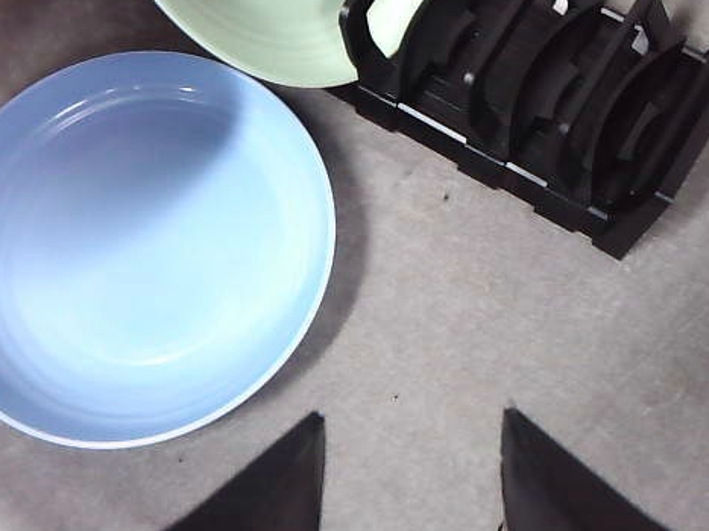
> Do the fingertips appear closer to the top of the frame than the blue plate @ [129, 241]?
no
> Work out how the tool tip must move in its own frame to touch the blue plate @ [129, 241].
14.4 cm to the left; 4.2 cm down; 22.9 cm forward
